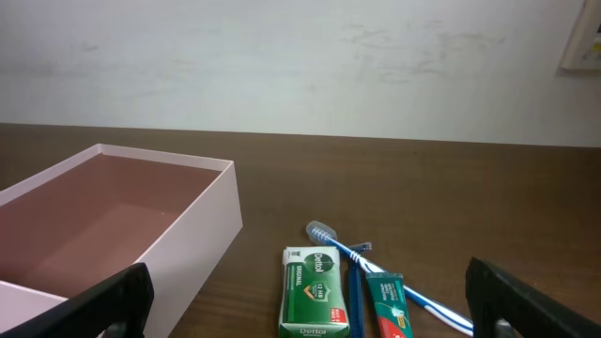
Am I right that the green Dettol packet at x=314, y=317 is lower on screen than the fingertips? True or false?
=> true
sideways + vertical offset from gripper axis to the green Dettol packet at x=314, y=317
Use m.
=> right by 0.012 m / down by 0.134 m
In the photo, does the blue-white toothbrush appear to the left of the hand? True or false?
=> false
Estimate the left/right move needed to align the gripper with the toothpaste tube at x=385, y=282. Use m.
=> right by 0.080 m
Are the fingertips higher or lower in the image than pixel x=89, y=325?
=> higher
